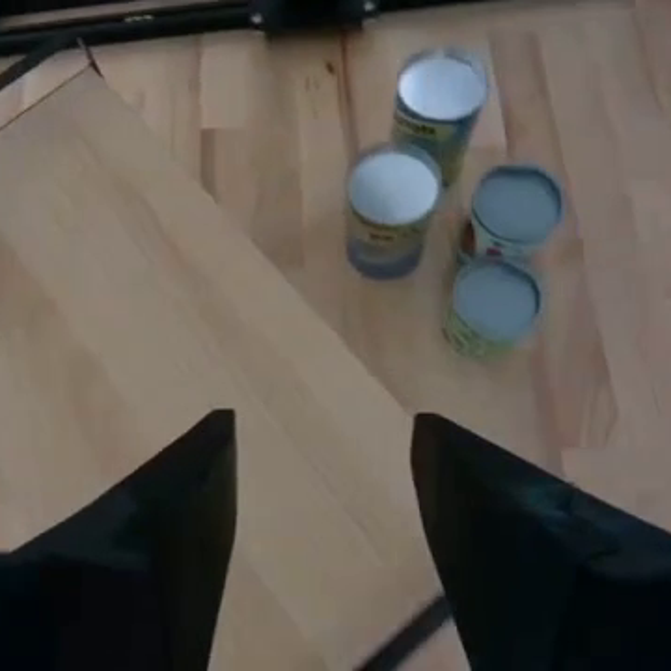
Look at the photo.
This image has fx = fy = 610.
**Looking at this picture, how long is the silver-topped can @ 396,187 in inches? Round it. Answer in a sentence.**
I'd put the silver-topped can @ 396,187 at 4 inches.

**Quick check: width of the silver-topped can @ 396,187 in inches? Round it. Tell me briefly.**
roughly 2 inches

**Camera distance of the green-dotted can @ 494,310 in inches? Round it. Answer in a sentence.**
The green-dotted can @ 494,310 sits about 17 inches away.

